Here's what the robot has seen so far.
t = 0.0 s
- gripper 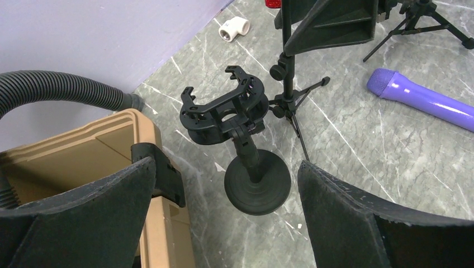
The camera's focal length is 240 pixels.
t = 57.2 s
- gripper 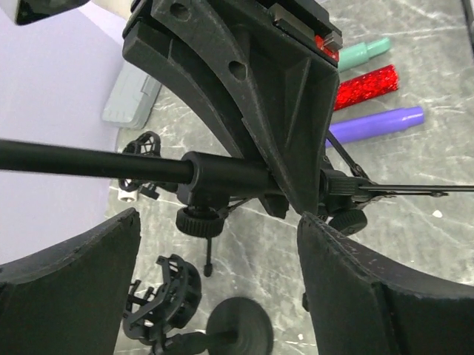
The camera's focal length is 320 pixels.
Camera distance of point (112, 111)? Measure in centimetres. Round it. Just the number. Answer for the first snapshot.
52
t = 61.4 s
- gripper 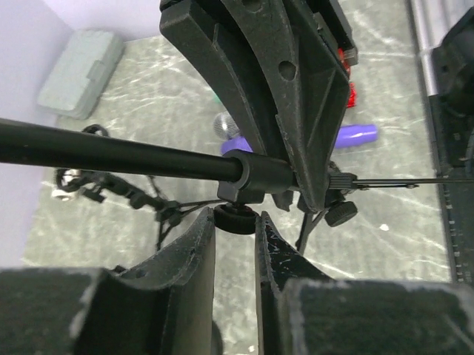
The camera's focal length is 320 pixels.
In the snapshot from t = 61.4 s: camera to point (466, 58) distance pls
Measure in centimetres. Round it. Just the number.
34
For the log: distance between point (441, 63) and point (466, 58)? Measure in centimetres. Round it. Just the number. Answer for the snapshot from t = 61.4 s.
15
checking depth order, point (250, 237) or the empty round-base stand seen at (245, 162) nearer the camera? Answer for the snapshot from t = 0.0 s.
empty round-base stand seen at (245, 162)
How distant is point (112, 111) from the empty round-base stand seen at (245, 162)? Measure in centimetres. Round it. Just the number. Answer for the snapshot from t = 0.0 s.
37
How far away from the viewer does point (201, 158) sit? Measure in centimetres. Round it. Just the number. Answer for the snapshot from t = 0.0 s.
44
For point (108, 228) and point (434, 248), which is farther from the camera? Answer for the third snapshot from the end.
point (108, 228)
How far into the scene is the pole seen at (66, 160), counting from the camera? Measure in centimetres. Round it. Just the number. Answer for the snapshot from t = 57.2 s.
10
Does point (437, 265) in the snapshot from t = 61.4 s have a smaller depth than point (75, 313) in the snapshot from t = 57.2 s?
No
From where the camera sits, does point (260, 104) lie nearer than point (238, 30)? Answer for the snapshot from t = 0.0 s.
Yes
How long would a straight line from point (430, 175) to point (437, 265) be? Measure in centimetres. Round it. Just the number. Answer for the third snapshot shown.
12
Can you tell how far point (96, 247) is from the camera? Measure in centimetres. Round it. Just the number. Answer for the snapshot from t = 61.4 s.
56
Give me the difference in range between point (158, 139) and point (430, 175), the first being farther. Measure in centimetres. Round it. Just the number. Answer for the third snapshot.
17
